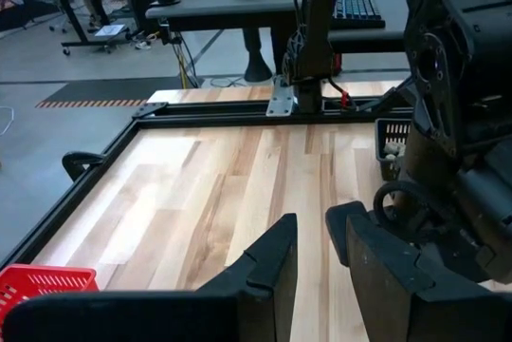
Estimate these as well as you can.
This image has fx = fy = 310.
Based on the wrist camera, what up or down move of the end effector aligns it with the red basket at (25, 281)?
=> 17.7 cm down
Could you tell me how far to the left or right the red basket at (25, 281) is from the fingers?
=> 31.7 cm left
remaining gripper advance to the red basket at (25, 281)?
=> around 18.5 cm
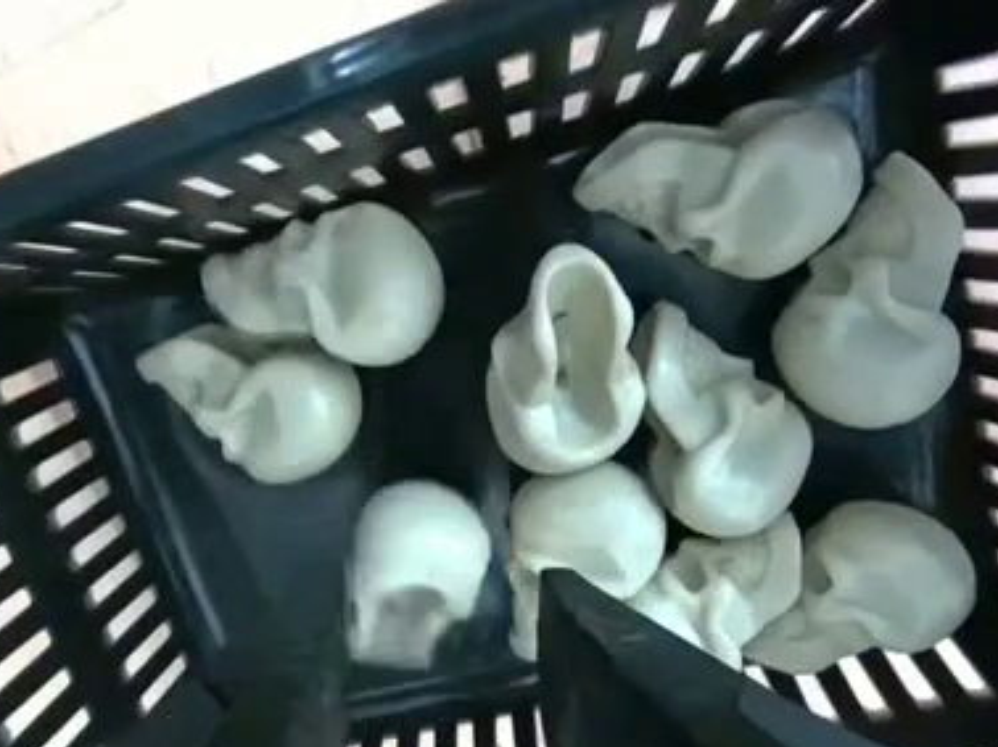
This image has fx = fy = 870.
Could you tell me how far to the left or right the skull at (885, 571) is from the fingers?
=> 6.4 cm right
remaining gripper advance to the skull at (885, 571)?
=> around 1.7 cm
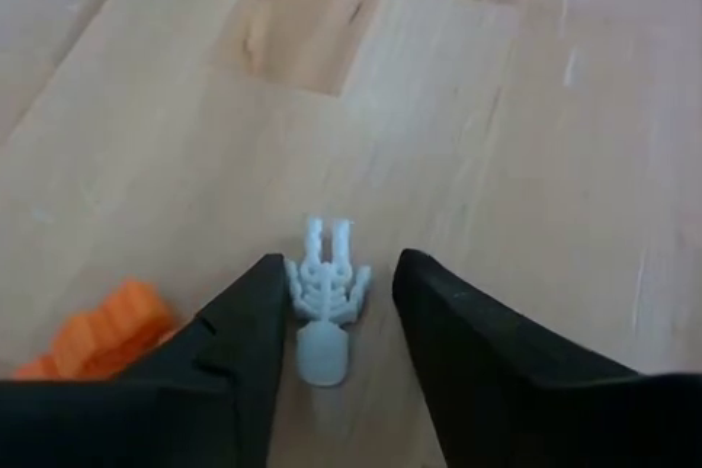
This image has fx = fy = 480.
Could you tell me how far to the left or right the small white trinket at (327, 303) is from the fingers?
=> 0.6 cm left
